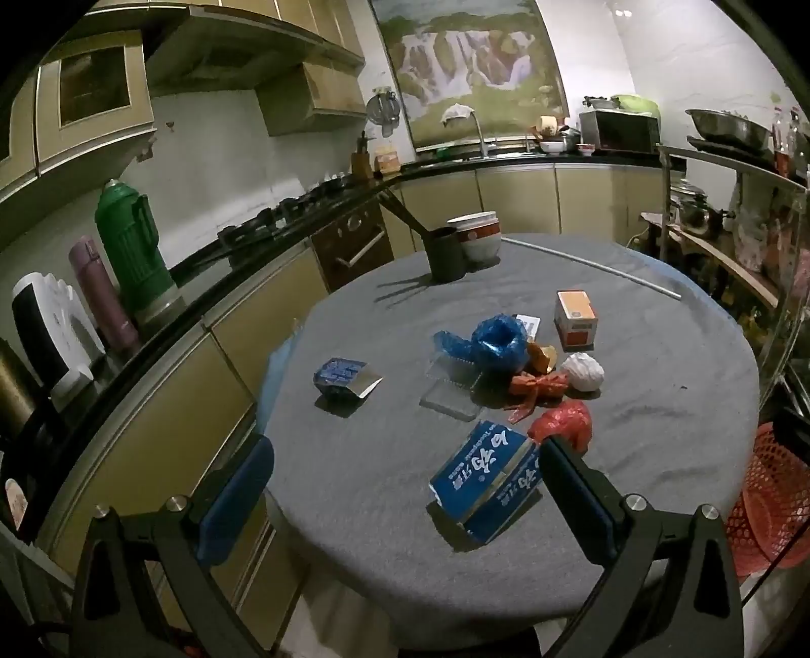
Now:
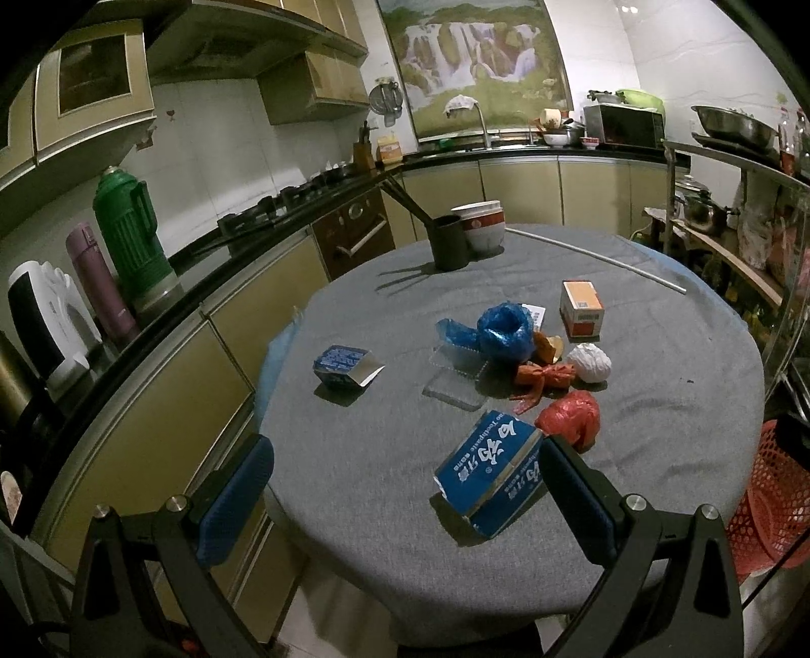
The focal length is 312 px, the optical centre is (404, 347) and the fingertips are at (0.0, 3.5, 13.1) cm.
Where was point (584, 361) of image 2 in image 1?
[577, 371]
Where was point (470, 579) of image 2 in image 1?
[464, 583]
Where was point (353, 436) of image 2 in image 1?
[351, 446]
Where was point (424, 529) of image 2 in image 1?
[420, 536]
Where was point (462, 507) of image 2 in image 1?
[457, 514]
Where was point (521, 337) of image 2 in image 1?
[514, 349]
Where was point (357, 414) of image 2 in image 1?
[355, 425]
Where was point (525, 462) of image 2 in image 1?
[517, 471]
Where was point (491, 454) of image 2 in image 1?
[484, 463]
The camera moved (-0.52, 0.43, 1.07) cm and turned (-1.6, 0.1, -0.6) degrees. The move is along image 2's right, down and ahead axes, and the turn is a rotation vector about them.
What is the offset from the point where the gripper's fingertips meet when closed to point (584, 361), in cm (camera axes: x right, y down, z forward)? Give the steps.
Same point in image 1: (577, 371)
Lens distortion: too large to triangulate
Depth ~ 30.5 cm
Right of the camera ~ 20.1 cm
Down from the camera ~ 1.6 cm
From the fingertips = (right, down, depth) - fingertips = (20.1, 1.6, 30.5) - (0.0, 3.5, 13.1) = (20.1, -1.9, 17.4) cm
Between the fingers? no
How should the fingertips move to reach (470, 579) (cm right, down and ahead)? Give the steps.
Same point in image 1: (464, 583)
Lens distortion: too large to triangulate
Depth ~ 19.2 cm
Right of the camera ~ 5.2 cm
Down from the camera ~ 18.4 cm
From the fingertips = (right, down, depth) - fingertips = (5.2, 18.4, 19.2) - (0.0, 3.5, 13.1) = (5.2, 14.9, 6.1) cm
Between the fingers? no
